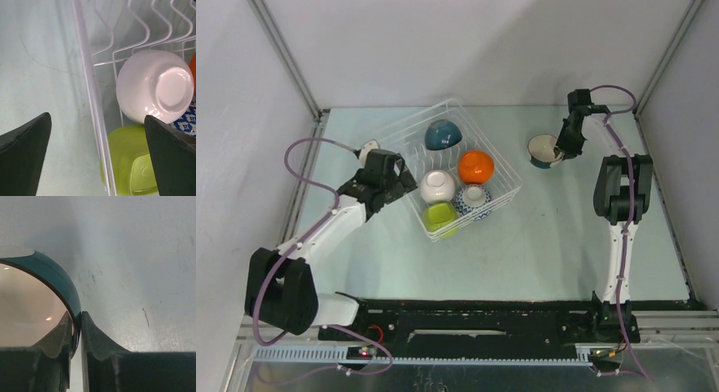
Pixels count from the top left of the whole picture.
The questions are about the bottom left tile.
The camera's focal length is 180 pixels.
The bowl at (2, 302) sideways from the fingers: how far? Measure in millimeters. Format: JSON Count right as positive.
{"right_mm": -72}

How far forward until the jaws are level with the bowl at (2, 302)? Measure in millimeters. Format: JSON
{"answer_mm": 19}

